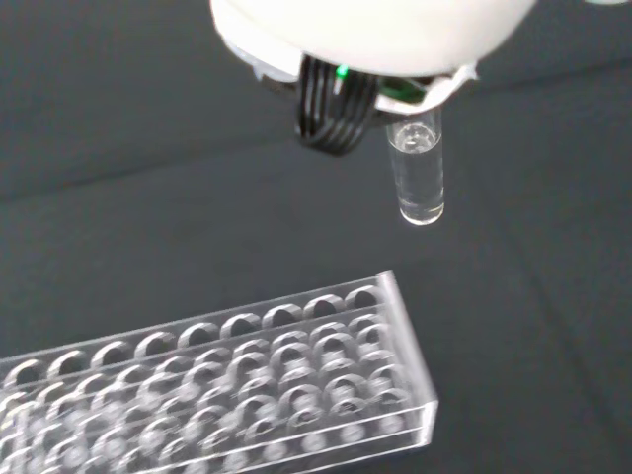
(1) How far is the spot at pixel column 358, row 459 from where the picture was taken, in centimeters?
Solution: 36.0 centimeters
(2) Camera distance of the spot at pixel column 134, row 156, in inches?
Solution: 20.2 inches
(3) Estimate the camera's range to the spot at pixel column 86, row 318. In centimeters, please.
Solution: 42.7 centimeters
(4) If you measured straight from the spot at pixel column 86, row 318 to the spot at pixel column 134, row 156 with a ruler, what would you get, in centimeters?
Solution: 15.2 centimeters
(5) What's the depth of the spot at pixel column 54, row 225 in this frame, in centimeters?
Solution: 47.6 centimeters
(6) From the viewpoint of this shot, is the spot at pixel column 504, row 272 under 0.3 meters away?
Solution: no
